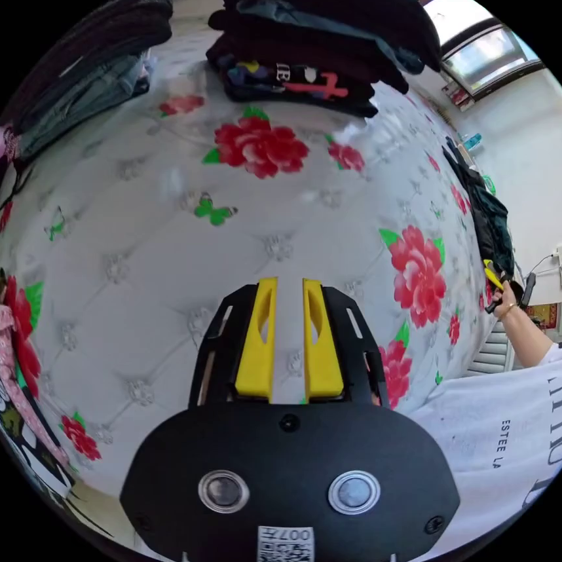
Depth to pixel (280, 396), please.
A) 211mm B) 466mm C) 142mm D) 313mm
A
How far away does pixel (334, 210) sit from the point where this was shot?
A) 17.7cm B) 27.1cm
B
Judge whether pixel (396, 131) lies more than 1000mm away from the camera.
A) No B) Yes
A
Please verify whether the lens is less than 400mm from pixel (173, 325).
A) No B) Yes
B
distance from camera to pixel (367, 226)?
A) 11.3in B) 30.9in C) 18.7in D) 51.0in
A
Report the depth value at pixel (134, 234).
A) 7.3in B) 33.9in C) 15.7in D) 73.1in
A
